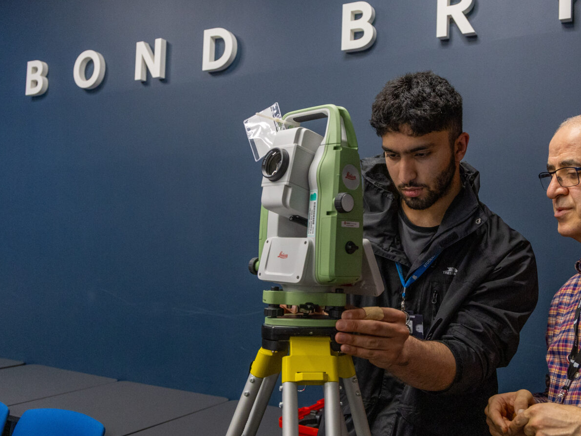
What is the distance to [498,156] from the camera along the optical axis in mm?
2355

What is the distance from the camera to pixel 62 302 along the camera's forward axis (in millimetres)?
3839

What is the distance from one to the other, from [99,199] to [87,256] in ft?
1.21

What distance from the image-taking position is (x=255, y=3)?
3.12 meters

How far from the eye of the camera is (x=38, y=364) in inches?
156

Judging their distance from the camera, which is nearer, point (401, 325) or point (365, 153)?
point (401, 325)

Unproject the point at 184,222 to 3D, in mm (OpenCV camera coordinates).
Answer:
(-598, 26, 3323)

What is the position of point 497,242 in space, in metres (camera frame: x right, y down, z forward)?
(0.52, 0.06, 1.43)

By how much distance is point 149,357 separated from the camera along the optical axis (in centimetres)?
343

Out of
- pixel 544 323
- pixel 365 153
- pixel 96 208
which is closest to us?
pixel 544 323

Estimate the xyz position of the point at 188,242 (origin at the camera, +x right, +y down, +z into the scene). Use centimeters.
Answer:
(-58, 14, 331)

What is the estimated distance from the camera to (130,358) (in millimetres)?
3510

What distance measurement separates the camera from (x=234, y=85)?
10.4 ft

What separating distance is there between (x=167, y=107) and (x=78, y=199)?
0.91 metres

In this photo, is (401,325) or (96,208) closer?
(401,325)

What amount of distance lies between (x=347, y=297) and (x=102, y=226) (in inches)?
99.6

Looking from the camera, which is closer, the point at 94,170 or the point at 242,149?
the point at 242,149

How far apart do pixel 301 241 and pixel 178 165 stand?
227 cm

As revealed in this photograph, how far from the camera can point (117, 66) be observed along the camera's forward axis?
365 cm

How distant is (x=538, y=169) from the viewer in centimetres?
225

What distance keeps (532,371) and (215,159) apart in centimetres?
192

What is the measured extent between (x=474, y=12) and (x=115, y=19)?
90.4 inches

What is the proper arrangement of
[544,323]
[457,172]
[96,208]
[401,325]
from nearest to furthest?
[401,325] → [457,172] → [544,323] → [96,208]
